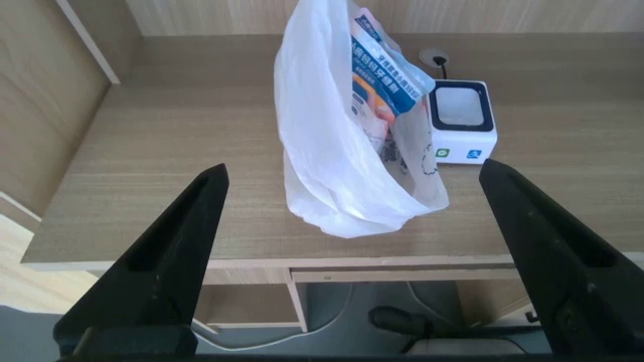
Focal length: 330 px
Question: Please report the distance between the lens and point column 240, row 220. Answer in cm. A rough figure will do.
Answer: About 42 centimetres from the camera.

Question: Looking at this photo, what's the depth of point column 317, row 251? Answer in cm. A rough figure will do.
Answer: Around 40 centimetres.

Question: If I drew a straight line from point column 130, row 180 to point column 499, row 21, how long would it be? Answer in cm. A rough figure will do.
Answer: Estimated: 70 centimetres.

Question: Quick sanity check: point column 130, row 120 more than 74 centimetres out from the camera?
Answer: nope

